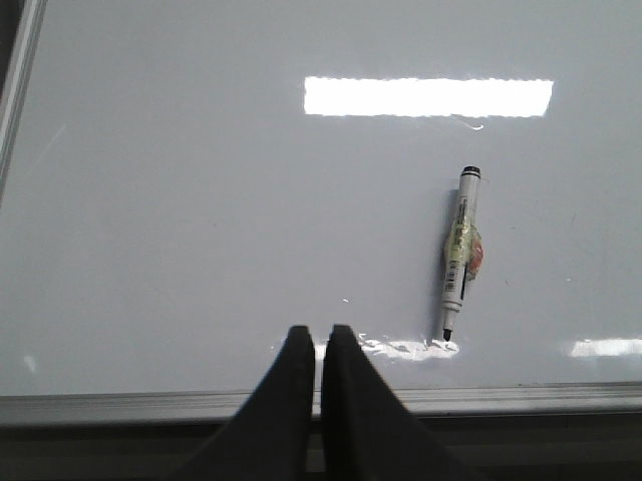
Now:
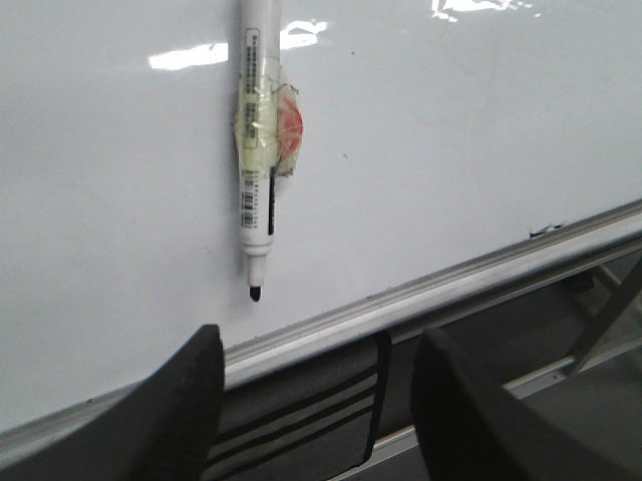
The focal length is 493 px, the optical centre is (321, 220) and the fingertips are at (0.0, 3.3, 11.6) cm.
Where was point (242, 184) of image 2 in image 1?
[448, 268]
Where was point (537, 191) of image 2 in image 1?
out of view
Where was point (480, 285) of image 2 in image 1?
[609, 402]
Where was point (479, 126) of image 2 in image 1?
[597, 286]
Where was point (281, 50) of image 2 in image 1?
[476, 212]
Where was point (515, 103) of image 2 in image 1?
[622, 277]
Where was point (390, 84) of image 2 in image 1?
[536, 248]
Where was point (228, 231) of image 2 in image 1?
[430, 306]
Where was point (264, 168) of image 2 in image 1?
[462, 261]
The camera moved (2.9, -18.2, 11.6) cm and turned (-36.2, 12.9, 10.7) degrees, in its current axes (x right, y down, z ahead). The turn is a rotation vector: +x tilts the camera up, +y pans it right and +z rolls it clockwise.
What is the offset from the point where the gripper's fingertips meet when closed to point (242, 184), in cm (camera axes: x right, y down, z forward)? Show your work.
In image 1: (448, 268)
Lens distortion: small
With the camera's turn undone = (448, 268) rotated by (36.2, -12.9, -10.7) degrees = (317, -86)
Shift in y = -86 - 184 = -270 px
Pixels from centre = -86 - 220 = -306 px
Depth = (focal length * move down - pixels from centre * move ahead) / shift = (493 * (-18.2) - (-306) * 11.6) / (-270) = (-8972.6 - (-3549.6)) / (-270) = -5423 / (-270) = 20.1 cm
Right of the camera = (x - centre x) * depth / focal length = (242 - 321) * 20.1 / 493 = -3.2 cm
Down from the camera = (y - centre y) * depth / focal length = (184 - 220) * 20.1 / 493 = -1.5 cm
From the fingertips = (right, down, depth) - fingertips = (-3.2, -1.5, 20.1) - (0.0, 3.3, 11.6) = (-3.2, -4.8, 8.5) cm
Would the fingertips close on that exact spot? no
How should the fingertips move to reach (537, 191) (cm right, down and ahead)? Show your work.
In image 1: out of view, so can't triangulate
Estimated depth ~ 27.5 cm
Right of the camera = (x - centre x) * depth / focal length = (537 - 321) * 27.5 / 493 = 12.0 cm
Down from the camera = (y - centre y) * depth / focal length = (191 - 220) * 27.5 / 493 = -1.6 cm
From the fingertips = (right, down, depth) - fingertips = (12.0, -1.6, 27.5) - (0.0, 3.3, 11.6) = (12.0, -4.9, 15.9) cm
Would the fingertips close on that exact spot? no
